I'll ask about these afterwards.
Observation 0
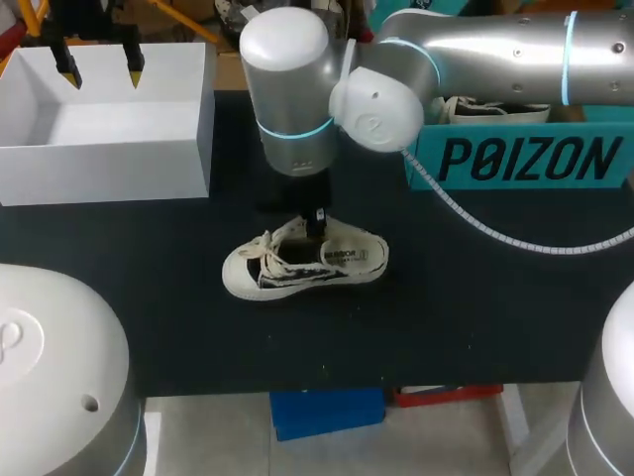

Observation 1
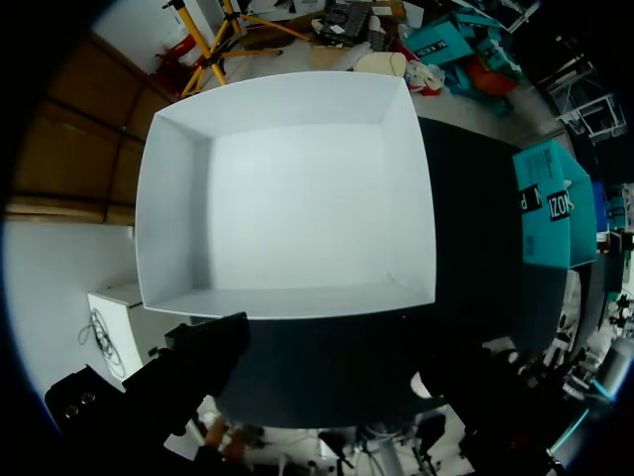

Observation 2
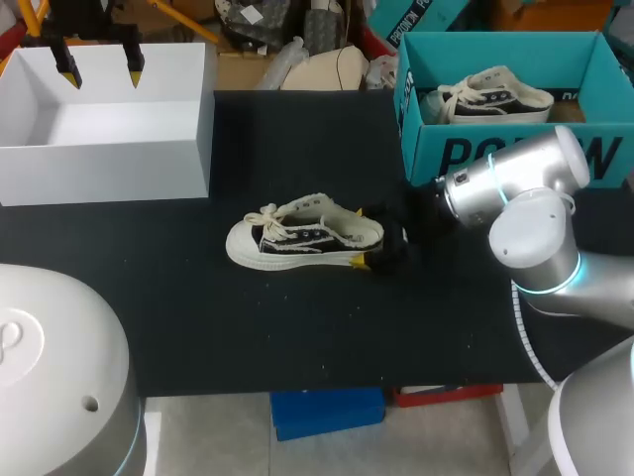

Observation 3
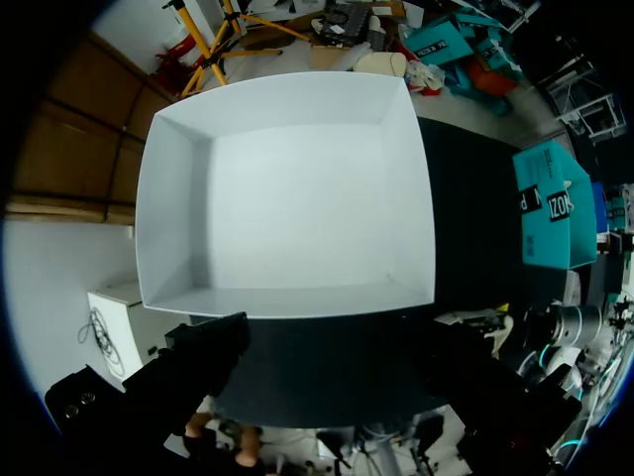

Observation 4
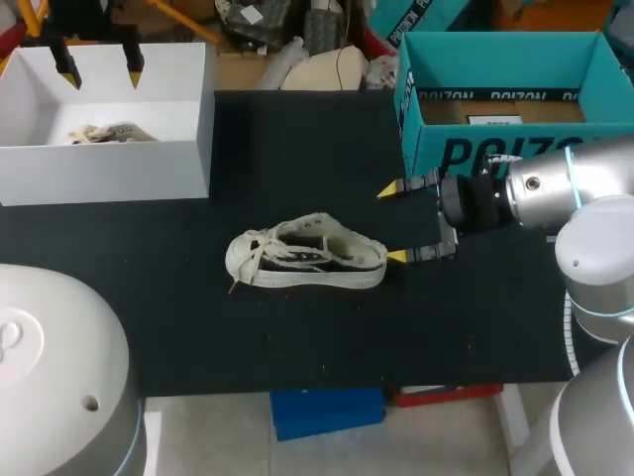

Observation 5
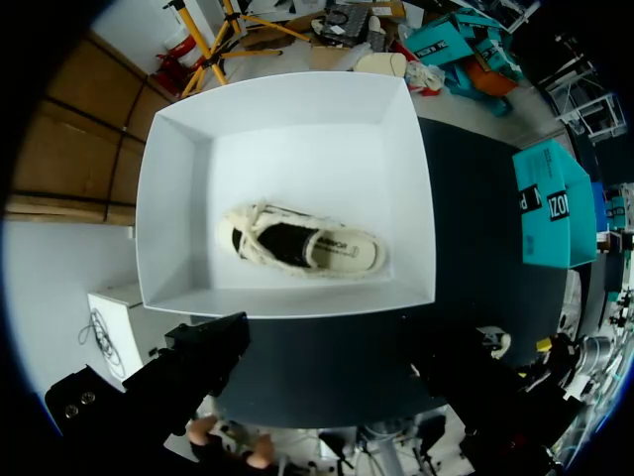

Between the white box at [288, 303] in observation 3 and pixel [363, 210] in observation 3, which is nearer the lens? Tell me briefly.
The white box at [288, 303] in observation 3.

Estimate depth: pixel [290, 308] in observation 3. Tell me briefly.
Looks like 24.0 cm.

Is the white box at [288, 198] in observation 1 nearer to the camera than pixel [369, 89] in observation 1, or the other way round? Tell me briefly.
Should be pixel [369, 89] in observation 1.

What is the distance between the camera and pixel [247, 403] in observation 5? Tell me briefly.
It's 34.5 cm away.

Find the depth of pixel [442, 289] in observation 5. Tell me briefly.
35.3 cm or so.

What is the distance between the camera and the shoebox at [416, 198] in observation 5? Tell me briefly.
Somewhere near 23.9 cm.

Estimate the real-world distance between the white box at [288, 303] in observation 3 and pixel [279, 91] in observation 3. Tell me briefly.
Approximately 29.4 cm.

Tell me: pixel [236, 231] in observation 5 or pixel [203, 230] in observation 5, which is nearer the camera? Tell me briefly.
The closer one is pixel [236, 231] in observation 5.

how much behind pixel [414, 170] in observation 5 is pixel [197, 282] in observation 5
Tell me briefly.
About 10.0 cm further away.

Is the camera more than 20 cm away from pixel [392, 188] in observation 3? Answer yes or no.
yes

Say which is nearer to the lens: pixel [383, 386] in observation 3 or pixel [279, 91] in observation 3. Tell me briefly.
Going with pixel [279, 91] in observation 3.

